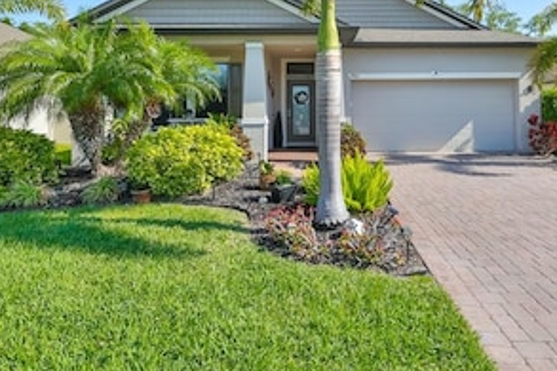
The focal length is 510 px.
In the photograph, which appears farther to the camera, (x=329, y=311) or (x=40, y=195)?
(x=40, y=195)

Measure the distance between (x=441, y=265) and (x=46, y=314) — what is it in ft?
13.6

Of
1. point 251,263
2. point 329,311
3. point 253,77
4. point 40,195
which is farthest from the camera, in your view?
point 253,77

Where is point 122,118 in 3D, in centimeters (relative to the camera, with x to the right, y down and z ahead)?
(-344, -157, 1162)

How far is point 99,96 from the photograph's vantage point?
1093 cm

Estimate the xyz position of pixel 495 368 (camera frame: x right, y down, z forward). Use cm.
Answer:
(155, 127, 371)

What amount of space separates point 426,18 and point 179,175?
44.7 feet

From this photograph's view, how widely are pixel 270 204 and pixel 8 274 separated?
173 inches

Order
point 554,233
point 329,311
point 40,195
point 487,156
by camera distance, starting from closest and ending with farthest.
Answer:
point 329,311
point 554,233
point 40,195
point 487,156

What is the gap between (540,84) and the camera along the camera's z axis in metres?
15.9

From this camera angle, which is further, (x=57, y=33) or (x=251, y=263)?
(x=57, y=33)

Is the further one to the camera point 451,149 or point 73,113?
point 451,149

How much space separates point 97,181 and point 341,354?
781cm

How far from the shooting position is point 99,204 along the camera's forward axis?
385 inches

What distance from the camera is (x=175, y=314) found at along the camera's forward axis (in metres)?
4.57

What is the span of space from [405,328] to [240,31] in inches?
420

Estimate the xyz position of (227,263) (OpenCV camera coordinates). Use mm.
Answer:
(-546, 826, 5974)

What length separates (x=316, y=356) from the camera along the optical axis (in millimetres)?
3821

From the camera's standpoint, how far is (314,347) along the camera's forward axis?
3.96m

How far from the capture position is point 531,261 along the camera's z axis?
6.11 metres

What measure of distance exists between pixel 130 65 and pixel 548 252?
8276 millimetres

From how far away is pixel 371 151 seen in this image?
56.9ft

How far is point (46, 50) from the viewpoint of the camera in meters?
10.5
